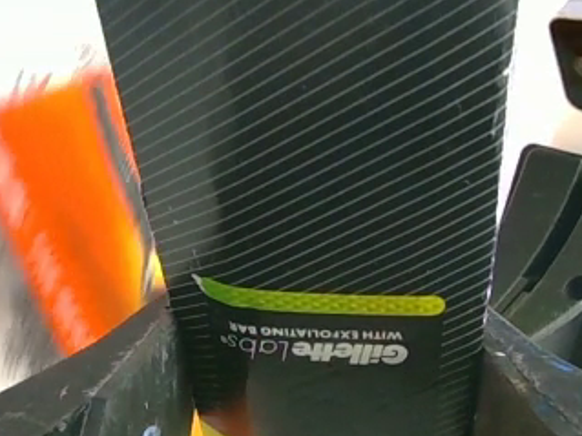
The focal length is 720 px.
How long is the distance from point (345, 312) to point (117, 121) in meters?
0.176

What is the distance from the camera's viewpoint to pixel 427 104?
0.090 meters

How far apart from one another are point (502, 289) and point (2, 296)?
0.545 feet

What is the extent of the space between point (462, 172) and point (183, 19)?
41 millimetres

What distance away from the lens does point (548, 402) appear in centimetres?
8.2

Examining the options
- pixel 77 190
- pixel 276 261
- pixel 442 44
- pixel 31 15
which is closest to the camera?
pixel 442 44

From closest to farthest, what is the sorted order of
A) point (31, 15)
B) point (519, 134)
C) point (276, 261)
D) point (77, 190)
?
point (276, 261) → point (77, 190) → point (31, 15) → point (519, 134)

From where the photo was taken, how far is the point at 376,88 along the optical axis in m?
0.090

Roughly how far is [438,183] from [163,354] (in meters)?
0.048

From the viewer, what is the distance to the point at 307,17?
0.285 feet

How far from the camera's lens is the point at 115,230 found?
0.252 meters

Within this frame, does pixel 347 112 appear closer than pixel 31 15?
Yes

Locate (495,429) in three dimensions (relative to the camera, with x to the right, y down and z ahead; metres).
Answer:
(0.022, 0.023, 0.076)

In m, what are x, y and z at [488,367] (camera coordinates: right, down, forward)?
(0.029, 0.022, 0.104)

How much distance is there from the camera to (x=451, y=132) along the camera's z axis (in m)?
0.092

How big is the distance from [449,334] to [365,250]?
2.0 cm

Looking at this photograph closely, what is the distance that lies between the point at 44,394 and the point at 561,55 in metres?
0.212

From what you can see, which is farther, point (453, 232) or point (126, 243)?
point (126, 243)

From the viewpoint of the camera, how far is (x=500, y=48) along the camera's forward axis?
8.5 cm

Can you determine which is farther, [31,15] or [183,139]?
[31,15]

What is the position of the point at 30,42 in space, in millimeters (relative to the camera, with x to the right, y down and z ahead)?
(-93, -63, 261)

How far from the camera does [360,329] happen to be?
11.1cm

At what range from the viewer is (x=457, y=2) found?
83mm
